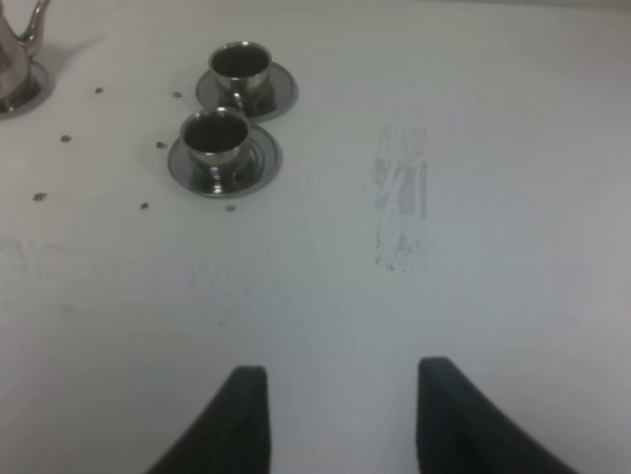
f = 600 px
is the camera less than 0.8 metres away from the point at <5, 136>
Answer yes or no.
Yes
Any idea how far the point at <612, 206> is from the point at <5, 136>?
53.3 centimetres
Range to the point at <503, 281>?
44.6 centimetres
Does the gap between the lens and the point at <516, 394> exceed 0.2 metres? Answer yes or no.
Yes
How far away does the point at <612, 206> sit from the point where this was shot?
49.2 centimetres
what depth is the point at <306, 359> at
40.7 centimetres
